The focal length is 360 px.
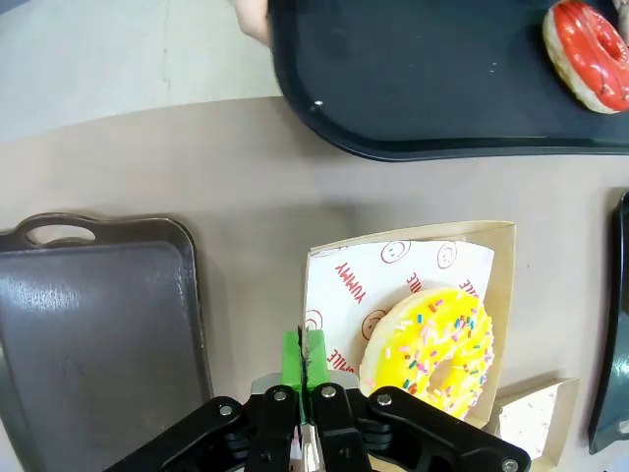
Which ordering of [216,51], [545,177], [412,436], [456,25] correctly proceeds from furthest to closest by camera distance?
[216,51] > [545,177] > [456,25] > [412,436]

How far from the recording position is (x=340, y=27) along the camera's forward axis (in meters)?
0.179

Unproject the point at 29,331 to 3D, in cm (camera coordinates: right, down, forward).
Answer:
(-30.0, 9.7, 28.1)

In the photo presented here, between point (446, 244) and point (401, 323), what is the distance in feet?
0.154

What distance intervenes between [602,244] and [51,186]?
635 millimetres

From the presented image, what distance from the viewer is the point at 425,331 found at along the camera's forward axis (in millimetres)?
159

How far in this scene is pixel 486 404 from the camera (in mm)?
191

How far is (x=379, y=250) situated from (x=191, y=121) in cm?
22.5

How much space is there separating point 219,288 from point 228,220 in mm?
60

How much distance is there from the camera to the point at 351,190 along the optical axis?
31.1 centimetres

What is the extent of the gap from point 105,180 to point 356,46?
0.250 metres

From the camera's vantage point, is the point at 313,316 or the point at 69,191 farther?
the point at 69,191

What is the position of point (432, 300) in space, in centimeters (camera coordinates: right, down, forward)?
(5.6, 2.8, 16.0)

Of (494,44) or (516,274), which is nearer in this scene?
(494,44)

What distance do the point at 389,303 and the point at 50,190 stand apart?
33.0 centimetres

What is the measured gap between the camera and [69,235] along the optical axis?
28.3cm

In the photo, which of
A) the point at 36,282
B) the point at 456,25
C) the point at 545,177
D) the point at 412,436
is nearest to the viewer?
the point at 412,436

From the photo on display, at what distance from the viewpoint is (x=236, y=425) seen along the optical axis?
3.50 inches

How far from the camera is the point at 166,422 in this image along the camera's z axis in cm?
29.7

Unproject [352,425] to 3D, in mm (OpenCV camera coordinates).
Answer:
(10, 49, 85)

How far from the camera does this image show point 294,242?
30.8 centimetres

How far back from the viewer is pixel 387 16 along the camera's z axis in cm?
18.2

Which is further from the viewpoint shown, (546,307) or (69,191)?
(546,307)
